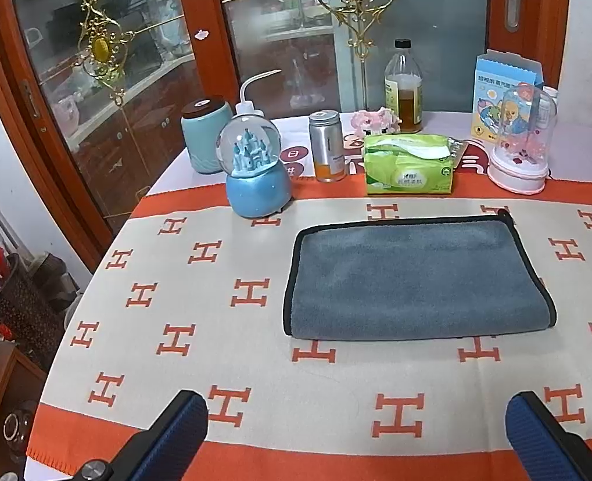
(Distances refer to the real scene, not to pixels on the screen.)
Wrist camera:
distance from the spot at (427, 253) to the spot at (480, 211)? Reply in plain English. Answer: Around 5 inches, point to point.
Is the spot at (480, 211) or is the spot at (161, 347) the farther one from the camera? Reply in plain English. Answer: The spot at (480, 211) is the farther one.
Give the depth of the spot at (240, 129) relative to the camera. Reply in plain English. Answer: It's roughly 20 inches from the lens.
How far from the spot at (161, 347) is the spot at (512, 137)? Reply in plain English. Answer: That's roughly 23 inches.
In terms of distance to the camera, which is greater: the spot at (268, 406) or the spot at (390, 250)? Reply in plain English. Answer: That would be the spot at (390, 250).
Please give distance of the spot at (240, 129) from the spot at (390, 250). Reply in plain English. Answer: About 11 inches.
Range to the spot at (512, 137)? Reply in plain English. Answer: The camera is 19 inches from the spot at (512, 137).
